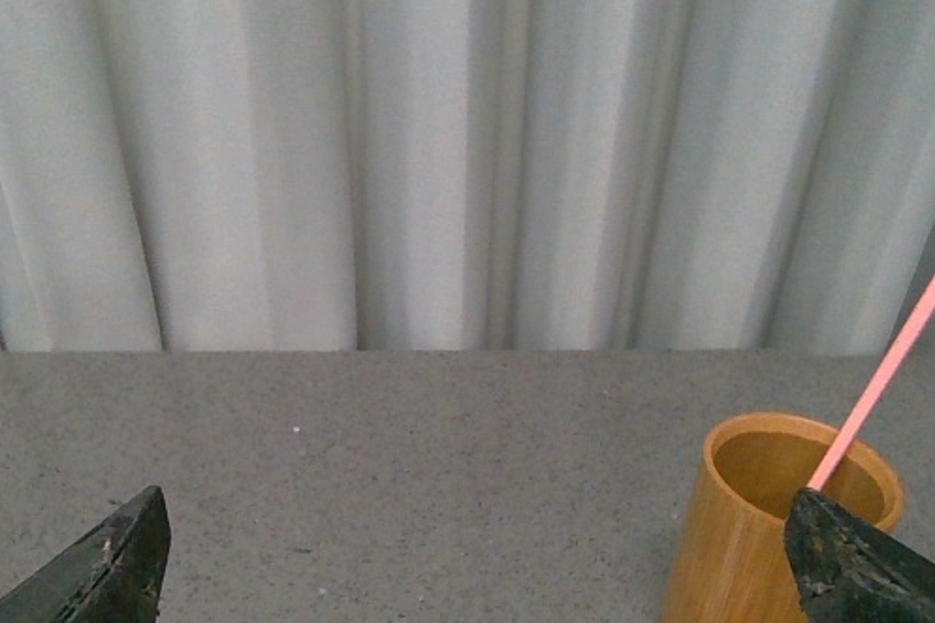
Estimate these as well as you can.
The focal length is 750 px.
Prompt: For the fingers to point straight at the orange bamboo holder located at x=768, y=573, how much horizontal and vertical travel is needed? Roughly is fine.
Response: Right: 15 centimetres, down: 17 centimetres.

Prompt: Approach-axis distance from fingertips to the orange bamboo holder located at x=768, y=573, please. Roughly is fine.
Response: 15 centimetres.

